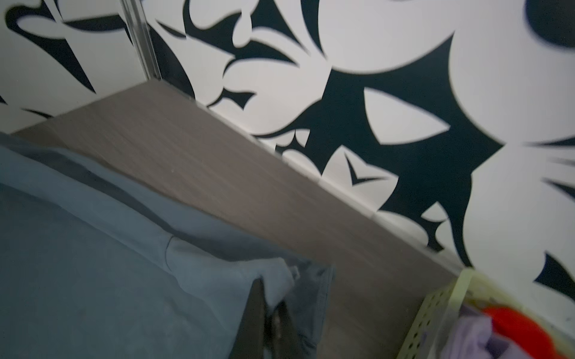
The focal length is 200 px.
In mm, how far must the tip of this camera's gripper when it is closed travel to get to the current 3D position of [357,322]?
234

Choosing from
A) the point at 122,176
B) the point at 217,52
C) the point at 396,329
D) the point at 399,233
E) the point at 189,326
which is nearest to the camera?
the point at 189,326

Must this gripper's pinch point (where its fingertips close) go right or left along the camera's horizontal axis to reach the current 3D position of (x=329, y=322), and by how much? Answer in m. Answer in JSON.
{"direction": "right", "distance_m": 0.070}

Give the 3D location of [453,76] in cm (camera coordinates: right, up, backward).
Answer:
(20.4, 11.2, -23.0)

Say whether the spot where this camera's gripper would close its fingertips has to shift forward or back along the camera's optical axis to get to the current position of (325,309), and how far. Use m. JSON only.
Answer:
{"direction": "forward", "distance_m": 0.170}

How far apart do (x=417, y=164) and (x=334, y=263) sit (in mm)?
188

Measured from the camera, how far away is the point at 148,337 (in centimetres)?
22.1

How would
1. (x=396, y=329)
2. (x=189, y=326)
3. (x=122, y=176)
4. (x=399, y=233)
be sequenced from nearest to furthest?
(x=189, y=326)
(x=396, y=329)
(x=122, y=176)
(x=399, y=233)

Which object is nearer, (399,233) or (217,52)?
(399,233)

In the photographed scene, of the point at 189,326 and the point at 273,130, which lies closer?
the point at 189,326

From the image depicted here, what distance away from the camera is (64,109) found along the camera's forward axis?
462 mm

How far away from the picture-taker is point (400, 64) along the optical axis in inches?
9.90

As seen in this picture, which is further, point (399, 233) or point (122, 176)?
point (399, 233)

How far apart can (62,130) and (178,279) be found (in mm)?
375

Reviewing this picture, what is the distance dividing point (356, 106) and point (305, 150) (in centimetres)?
13.1

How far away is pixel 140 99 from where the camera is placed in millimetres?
468

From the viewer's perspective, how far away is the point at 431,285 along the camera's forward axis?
30.4 cm

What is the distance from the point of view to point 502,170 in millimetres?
249

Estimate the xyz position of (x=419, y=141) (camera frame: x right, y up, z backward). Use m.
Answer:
(0.204, 0.054, -0.285)

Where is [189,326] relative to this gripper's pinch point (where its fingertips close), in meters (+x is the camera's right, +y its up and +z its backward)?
(-0.098, -0.106, -0.138)

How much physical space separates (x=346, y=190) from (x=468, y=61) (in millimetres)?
244

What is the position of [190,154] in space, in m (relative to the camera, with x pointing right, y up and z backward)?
(-0.165, 0.049, -0.392)

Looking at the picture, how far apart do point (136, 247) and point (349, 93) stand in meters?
0.369

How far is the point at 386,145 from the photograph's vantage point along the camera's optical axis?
31.6cm

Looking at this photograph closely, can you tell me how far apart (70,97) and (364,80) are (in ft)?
2.043

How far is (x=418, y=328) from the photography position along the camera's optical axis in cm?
24.7

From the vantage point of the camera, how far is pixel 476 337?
174 mm
